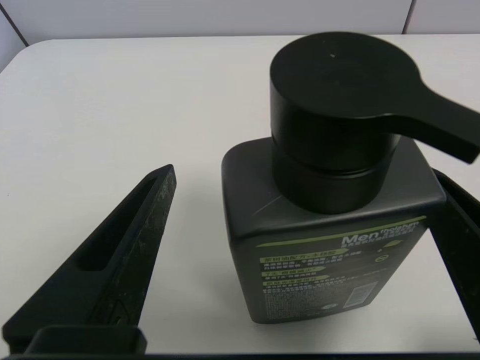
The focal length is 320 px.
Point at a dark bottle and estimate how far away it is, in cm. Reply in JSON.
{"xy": [334, 195], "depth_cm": 8.1}
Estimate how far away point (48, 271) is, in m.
0.191
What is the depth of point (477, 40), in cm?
32.4
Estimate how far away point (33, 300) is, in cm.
6.6
